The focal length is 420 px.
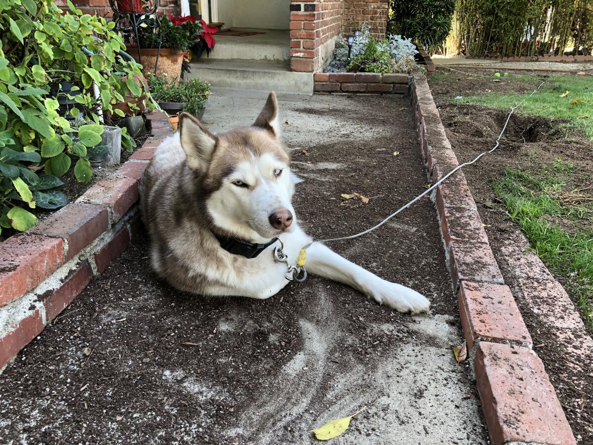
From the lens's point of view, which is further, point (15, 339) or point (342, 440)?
point (15, 339)

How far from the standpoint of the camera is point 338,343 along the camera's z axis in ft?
6.48

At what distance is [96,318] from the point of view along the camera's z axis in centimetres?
208

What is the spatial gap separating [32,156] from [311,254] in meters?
1.54

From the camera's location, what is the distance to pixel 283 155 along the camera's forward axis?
2170 millimetres

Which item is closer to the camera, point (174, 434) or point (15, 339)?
point (174, 434)

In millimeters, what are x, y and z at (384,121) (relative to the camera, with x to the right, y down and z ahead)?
(1125, -1288, 5418)

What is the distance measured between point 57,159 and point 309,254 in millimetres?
1482

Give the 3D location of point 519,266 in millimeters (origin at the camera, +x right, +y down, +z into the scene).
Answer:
(1266, 251, 2412)

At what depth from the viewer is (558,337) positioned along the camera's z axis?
1918 mm

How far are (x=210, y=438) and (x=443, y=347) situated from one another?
1071 millimetres

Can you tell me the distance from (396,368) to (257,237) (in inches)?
34.8

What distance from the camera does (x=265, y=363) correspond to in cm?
186

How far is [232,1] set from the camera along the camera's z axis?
9656mm

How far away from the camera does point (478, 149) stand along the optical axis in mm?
4199

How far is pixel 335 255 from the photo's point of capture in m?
2.40

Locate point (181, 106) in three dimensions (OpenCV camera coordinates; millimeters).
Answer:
(-1179, -1194, 4359)

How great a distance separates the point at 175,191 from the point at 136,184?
0.65 m

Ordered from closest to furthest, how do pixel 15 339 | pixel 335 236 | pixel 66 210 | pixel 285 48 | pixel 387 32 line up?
1. pixel 15 339
2. pixel 66 210
3. pixel 335 236
4. pixel 285 48
5. pixel 387 32

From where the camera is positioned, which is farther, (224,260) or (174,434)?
(224,260)

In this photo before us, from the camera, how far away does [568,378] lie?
1.71 metres

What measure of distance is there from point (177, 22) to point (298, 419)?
511 centimetres

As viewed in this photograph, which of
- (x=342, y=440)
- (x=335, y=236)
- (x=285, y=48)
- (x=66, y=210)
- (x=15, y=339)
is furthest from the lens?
(x=285, y=48)
